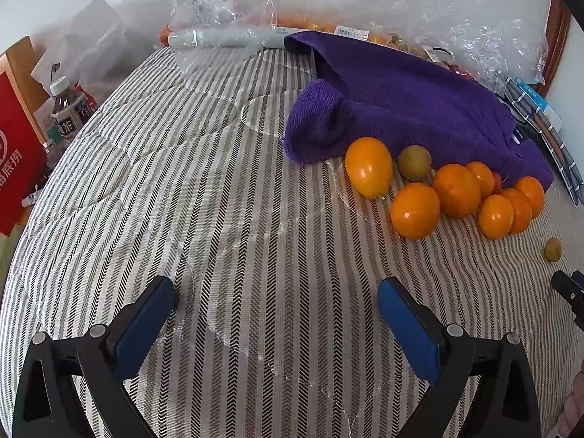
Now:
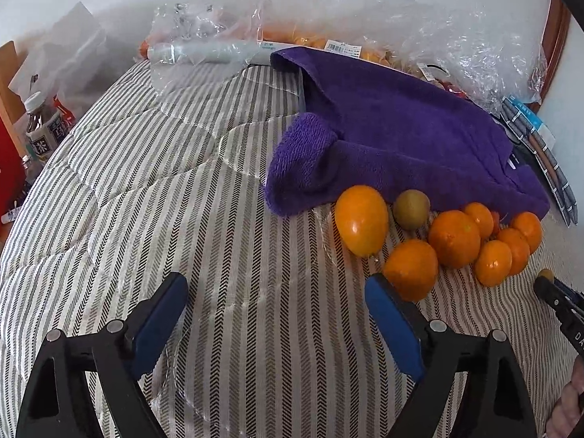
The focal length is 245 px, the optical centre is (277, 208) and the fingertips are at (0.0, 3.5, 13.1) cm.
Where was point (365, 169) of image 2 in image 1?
[371, 127]
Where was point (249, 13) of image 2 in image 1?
[263, 1]
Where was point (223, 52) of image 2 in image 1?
[240, 36]
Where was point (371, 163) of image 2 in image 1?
[377, 124]
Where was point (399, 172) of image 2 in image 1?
[403, 131]
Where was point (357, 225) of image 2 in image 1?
[365, 170]
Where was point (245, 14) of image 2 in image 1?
[258, 3]
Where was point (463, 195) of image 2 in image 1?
[464, 156]
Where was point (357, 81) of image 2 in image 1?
[365, 60]
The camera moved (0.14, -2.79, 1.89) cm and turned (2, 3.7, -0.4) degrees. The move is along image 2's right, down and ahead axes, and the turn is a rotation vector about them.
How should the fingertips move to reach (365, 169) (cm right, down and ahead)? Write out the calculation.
Same point in image 1: (371, 127)
Lens distortion: too large to triangulate
Depth ~ 14.3 cm
Right of the camera ~ 5.4 cm
Down from the camera ~ -2.4 cm
Offset = (right, down, depth) - fingertips = (5.4, -2.4, 14.3) - (0.0, 3.5, 13.1) = (5.4, -5.9, 1.2) cm
Between the fingers? no
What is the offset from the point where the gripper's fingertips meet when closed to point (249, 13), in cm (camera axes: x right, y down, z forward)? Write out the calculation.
Same point in image 1: (263, 1)
Lens distortion: too large to triangulate
Depth ~ 20.0 cm
Right of the camera ~ -3.0 cm
Down from the camera ~ -21.0 cm
Offset = (right, down, depth) - fingertips = (-3.0, -21.0, 20.0) - (0.0, 3.5, 13.1) = (-3.0, -24.5, 6.9) cm
Between the fingers? no
